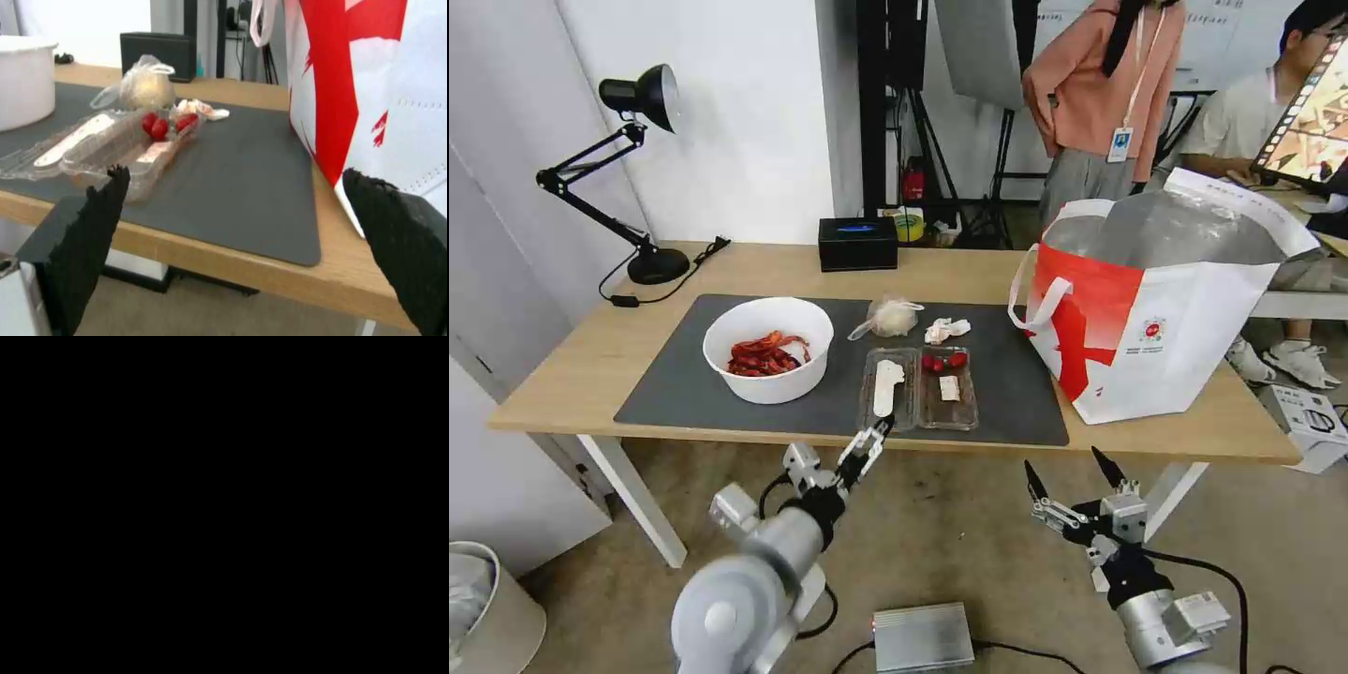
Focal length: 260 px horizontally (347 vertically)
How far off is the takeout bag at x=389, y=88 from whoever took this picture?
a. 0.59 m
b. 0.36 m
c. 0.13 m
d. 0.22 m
d
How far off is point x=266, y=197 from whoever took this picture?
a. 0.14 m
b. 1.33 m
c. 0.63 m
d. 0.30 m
d
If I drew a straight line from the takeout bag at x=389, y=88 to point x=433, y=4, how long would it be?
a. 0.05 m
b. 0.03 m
a
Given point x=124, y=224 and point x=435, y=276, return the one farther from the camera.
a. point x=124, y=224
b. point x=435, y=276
a
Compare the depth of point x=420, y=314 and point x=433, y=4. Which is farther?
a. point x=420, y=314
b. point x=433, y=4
b
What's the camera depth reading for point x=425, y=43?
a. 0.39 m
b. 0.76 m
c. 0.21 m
c
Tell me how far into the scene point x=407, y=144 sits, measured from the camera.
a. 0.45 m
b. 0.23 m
b
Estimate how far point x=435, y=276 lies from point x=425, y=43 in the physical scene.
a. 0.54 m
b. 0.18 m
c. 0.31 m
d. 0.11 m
b
